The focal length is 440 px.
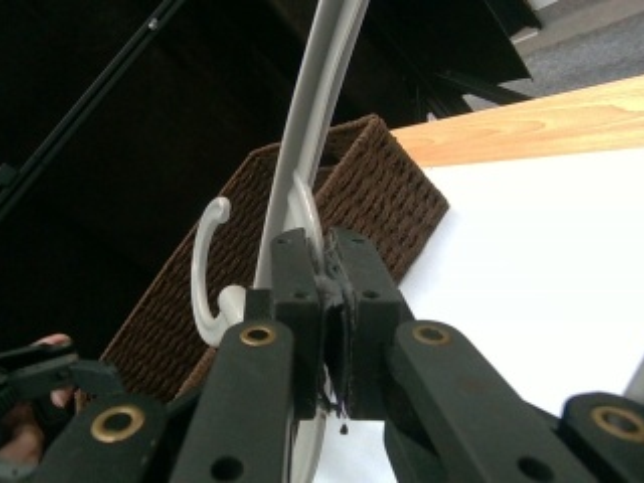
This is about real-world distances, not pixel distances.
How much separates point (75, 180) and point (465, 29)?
1069mm

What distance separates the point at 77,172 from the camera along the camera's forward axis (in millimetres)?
1033

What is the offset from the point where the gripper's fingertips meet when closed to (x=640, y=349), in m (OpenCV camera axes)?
(0.166, 0.049, 0.129)

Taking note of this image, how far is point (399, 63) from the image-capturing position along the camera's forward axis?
1398 millimetres

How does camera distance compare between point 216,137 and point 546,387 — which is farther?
point 216,137

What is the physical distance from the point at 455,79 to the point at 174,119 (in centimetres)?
81.1

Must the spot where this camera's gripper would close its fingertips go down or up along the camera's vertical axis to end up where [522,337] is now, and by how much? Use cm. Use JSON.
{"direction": "down", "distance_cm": 5.4}

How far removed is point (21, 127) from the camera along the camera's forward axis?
97.2 cm

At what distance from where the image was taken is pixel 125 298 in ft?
3.759

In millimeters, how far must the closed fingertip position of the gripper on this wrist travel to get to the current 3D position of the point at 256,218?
482

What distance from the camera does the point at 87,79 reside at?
40.72 inches

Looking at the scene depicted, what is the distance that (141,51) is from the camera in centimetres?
104.7

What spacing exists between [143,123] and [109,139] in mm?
97

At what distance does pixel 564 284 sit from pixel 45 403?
1.149ft

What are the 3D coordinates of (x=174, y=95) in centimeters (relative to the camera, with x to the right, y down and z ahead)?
(-39.6, -39.1, 113.6)

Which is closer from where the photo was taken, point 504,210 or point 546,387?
point 546,387

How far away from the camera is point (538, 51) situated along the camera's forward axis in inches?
73.52

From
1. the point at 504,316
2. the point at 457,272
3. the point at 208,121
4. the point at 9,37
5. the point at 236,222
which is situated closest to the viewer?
the point at 504,316

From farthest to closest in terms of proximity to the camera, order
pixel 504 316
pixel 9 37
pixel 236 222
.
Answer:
pixel 9 37 → pixel 236 222 → pixel 504 316

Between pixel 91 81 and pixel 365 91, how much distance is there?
80.5 centimetres

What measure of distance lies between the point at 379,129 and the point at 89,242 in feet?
3.144

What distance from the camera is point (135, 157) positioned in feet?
3.628

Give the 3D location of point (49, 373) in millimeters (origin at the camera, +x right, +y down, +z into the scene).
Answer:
(-184, 89, 277)

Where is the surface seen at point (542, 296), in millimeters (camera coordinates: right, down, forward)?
(142, 36, 298)

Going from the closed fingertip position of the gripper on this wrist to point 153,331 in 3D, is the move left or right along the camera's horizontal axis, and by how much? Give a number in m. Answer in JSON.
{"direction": "left", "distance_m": 0.209}

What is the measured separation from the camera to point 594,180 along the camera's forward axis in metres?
0.327
